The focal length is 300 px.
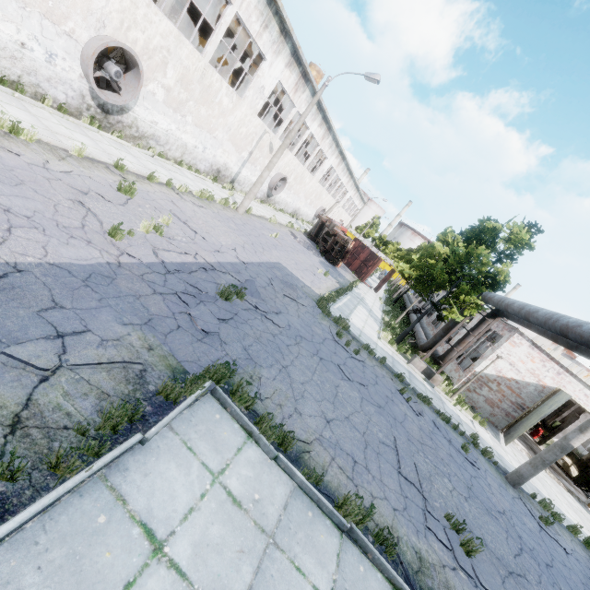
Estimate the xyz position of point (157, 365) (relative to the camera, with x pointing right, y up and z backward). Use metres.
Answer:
(-2.22, -1.14, -4.75)

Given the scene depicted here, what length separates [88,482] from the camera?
2.99 meters

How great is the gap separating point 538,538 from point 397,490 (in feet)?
22.0

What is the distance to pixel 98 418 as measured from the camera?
354cm

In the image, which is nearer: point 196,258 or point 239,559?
point 239,559

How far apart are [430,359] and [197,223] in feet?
55.5

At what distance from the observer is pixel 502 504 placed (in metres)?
9.23

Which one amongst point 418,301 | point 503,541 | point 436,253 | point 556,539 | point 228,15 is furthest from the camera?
point 418,301

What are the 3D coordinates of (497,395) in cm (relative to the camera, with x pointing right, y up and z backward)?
(1169, -583, -1705)

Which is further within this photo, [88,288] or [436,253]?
[436,253]

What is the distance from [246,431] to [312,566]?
6.30 ft

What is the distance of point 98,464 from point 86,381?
1.19 meters

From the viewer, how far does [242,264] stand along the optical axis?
1134 cm

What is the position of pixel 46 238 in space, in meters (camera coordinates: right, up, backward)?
(-4.58, 1.05, -5.44)

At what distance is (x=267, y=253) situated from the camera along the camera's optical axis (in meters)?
15.1

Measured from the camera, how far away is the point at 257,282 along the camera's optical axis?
10789mm

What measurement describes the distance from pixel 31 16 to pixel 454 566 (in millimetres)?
18402

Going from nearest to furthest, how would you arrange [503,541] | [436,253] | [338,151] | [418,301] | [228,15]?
[503,541]
[228,15]
[436,253]
[338,151]
[418,301]

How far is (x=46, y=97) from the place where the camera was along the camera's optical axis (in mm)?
10969

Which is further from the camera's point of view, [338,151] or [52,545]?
[338,151]

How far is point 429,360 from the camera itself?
18500 millimetres

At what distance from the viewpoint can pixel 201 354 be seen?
566 centimetres

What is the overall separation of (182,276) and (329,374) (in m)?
4.91
